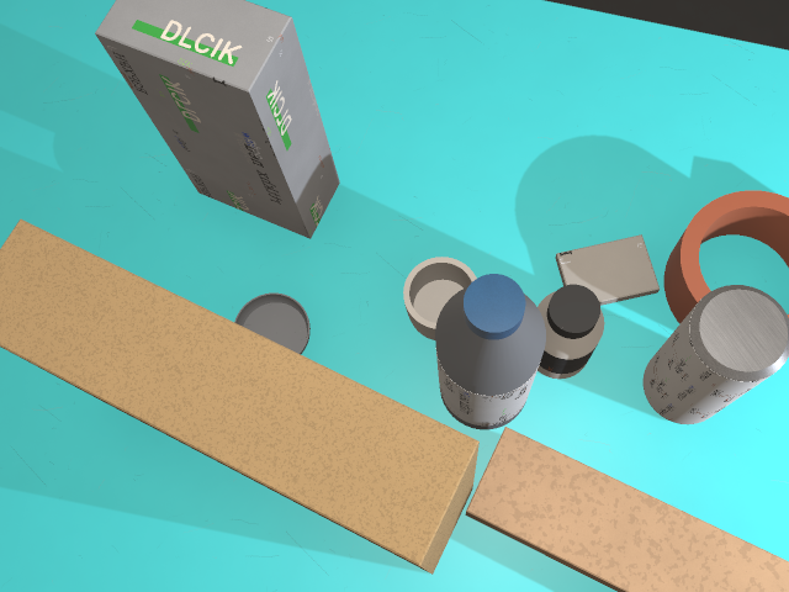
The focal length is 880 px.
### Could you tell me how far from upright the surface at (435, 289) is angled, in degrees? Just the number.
89

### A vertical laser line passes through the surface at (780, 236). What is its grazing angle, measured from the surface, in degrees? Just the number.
0

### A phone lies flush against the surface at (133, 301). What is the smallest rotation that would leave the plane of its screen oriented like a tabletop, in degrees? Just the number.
0

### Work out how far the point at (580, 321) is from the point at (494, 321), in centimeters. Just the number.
11.0

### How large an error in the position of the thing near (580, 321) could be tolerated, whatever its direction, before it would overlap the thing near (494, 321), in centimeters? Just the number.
0.6

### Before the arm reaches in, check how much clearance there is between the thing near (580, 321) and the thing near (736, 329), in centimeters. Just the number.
3.7

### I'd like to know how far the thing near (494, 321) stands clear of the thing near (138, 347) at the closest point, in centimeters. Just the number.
3.6

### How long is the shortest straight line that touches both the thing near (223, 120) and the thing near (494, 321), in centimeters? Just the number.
13.4

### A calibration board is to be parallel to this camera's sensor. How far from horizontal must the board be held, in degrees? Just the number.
19

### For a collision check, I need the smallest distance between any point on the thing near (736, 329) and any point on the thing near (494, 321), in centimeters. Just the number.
7.5

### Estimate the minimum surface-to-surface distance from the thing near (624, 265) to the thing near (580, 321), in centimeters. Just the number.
0.6

